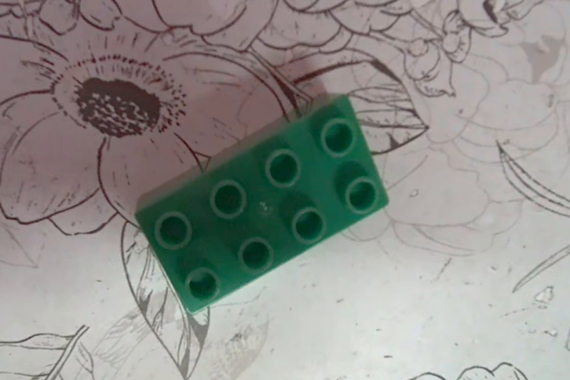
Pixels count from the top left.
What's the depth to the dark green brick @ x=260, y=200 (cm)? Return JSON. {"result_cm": 14.0}
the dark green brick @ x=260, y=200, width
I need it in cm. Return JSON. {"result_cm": 3.2}
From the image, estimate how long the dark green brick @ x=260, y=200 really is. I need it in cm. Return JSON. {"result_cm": 6.3}
